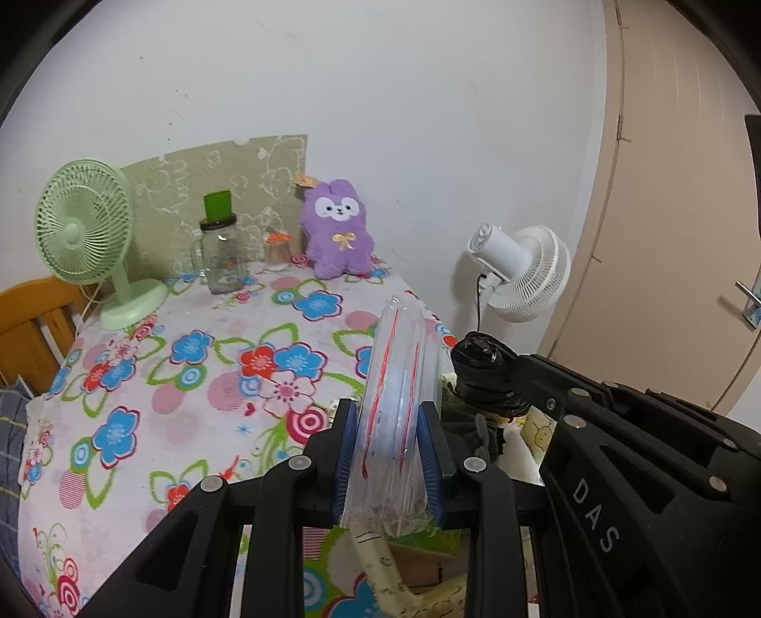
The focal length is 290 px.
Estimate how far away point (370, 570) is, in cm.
11.5
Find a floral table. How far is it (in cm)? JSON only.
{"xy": [157, 361], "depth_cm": 33.5}
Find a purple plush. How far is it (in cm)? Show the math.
Pixel: (336, 227)
Edges: (303, 234), (366, 226)
Apparent size = √((366 - 303)² + (234 - 226)²) = 64 px
True size ≈ 12.7 cm
Distance = focal length × true size / apparent size = 290 × 12.7 / 64 = 57.5 cm
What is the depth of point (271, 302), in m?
0.48
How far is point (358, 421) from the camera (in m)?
0.11
